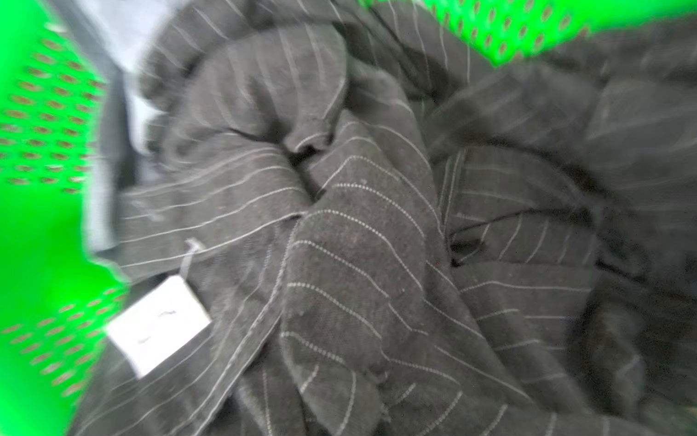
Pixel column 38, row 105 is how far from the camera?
159 mm
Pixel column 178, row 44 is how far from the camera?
137 mm
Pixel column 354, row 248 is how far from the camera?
98 mm
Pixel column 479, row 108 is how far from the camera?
149 mm
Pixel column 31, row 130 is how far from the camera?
161 mm
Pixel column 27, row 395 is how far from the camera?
142 mm
